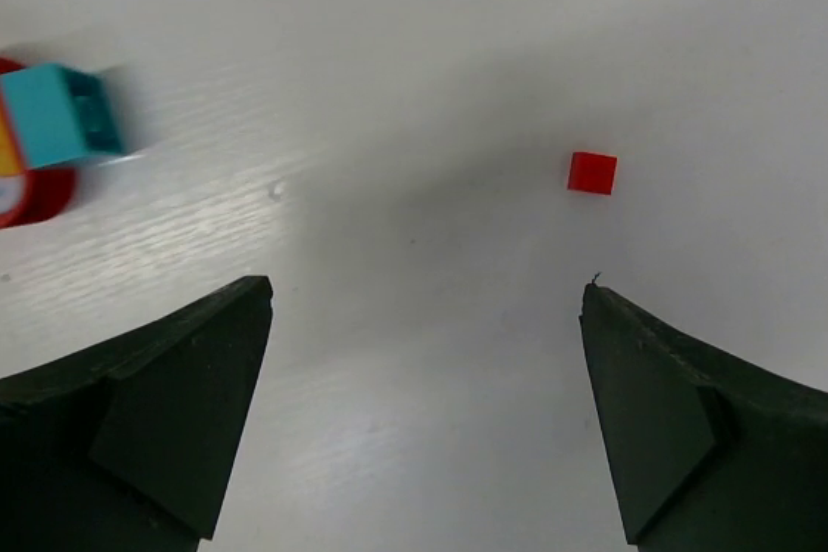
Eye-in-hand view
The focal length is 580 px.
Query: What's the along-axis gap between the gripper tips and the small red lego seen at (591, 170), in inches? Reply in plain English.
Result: Along the tool axis, the small red lego seen at (591, 170) sits beyond the tool tip by 3.5 inches.
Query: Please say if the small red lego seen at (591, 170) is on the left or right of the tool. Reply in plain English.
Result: To line up with the small red lego seen at (591, 170), the gripper must shift right.
